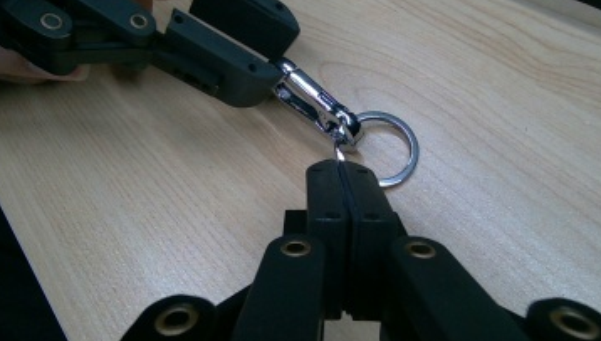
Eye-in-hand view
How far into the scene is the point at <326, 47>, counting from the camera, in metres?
~0.162 metres.
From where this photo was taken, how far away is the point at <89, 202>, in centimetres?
~14.6 centimetres.
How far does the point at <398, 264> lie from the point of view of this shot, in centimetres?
~6.7 centimetres.
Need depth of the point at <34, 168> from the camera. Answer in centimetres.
~16.0 centimetres.
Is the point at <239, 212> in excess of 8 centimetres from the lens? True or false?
True.
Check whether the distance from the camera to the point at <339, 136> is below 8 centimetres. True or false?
False.
